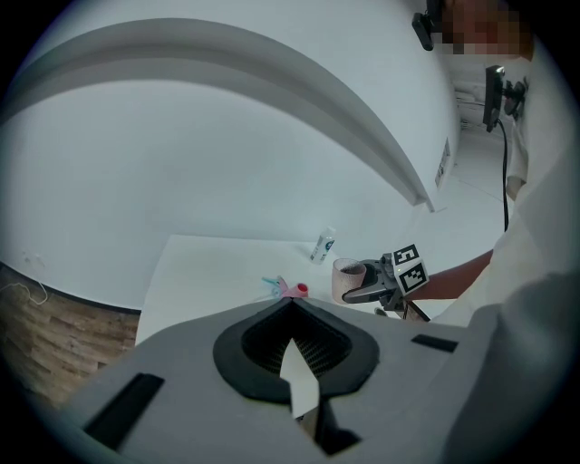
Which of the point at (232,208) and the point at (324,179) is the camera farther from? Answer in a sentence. My answer is the point at (324,179).
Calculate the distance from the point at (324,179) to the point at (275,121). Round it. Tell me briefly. About 0.36 m, straight-line.
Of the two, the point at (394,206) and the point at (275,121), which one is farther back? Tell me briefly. The point at (394,206).
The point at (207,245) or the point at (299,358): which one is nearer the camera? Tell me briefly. Going with the point at (299,358).
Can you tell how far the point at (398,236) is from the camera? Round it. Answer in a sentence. I'd estimate 1.46 m.
